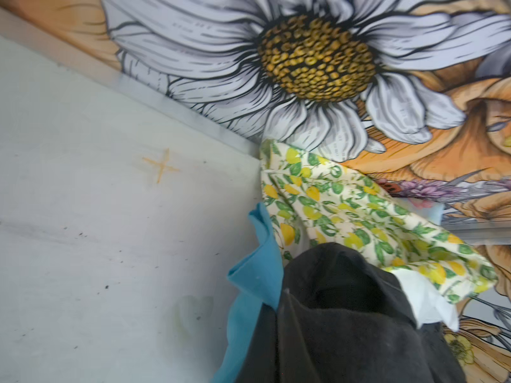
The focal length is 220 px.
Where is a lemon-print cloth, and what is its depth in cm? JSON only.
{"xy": [326, 204], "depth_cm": 30.5}
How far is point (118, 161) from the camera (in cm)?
19.1
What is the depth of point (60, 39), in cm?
19.6
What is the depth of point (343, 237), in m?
0.256
